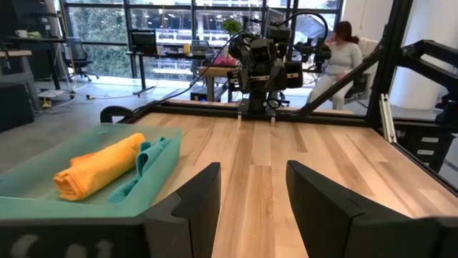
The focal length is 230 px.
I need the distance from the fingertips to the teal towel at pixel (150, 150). 28.9 cm.
